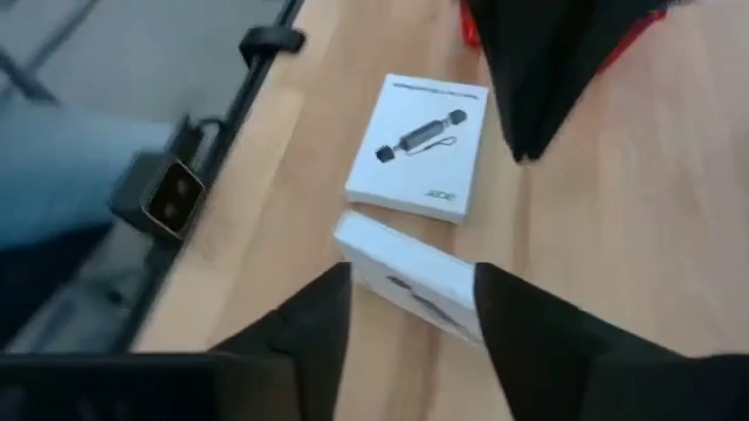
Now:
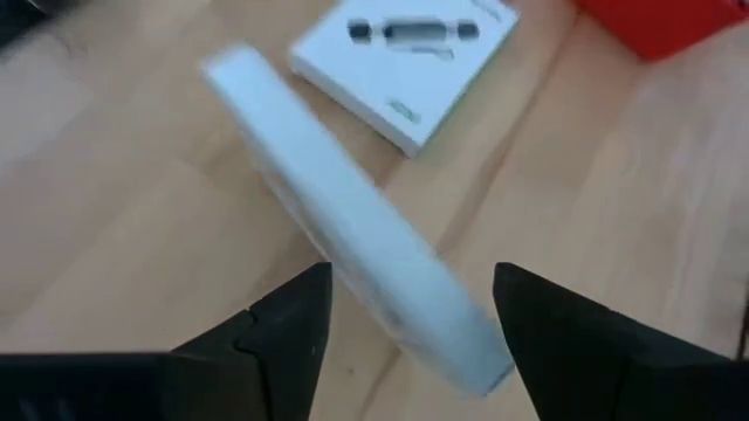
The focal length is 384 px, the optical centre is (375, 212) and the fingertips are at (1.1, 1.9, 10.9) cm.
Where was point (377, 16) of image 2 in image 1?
[394, 139]
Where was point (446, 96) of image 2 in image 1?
[465, 170]
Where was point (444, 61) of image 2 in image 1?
[450, 146]
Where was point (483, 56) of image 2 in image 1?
[478, 129]
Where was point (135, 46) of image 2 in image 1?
[243, 233]
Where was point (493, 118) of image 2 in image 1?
[506, 169]
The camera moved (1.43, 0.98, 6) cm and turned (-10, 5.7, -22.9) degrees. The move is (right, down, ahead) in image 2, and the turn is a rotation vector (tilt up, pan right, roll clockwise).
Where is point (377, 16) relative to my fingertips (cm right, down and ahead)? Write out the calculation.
Match in image 1: (394, 139)
Lens distortion: small
Without the rotation = (394, 139) rotated by (10, -5.7, 22.9) degrees = (398, 75)
Shift in y = 75 - 16 = 59 px
Pixels from centre = 75 - 212 = -137 px
Depth = (focal length · move down - pixels from centre · move ahead) / shift = (384 · 0.98 - (-137) · 6) / 59 = (376.32 - (-822)) / 59 = 1198.32 / 59 = 20.3 cm
Right of the camera = (x - centre x) · depth / focal length = (377 - 375) · 20.3 / 384 = 0.1 cm
Down from the camera = (y - centre y) · depth / focal length = (16 - 212) · 20.3 / 384 = -10.4 cm
From the fingertips = (right, down, depth) - fingertips = (0.1, -10.4, 20.3) - (1.1, 1.9, 10.9) = (-1.0, -12.3, 9.4) cm
Between the fingers? no
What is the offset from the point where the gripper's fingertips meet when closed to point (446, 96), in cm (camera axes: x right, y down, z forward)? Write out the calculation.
Match in image 1: (465, 170)
Lens distortion: small
Without the rotation = (465, 170) rotated by (10, -5.7, 22.9) degrees = (451, 135)
Shift in y = 135 - 96 = 39 px
Pixels from centre = 135 - 212 = -77 px
Depth = (focal length · move down - pixels from centre · move ahead) / shift = (384 · 0.98 - (-77) · 6) / 39 = (376.32 - (-462)) / 39 = 838.32 / 39 = 21.5 cm
Right of the camera = (x - centre x) · depth / focal length = (446 - 375) · 21.5 / 384 = 4.0 cm
Down from the camera = (y - centre y) · depth / focal length = (96 - 212) · 21.5 / 384 = -6.5 cm
From the fingertips = (right, down, depth) - fingertips = (4.0, -6.5, 21.5) - (1.1, 1.9, 10.9) = (2.9, -8.4, 10.6) cm
Between the fingers? no
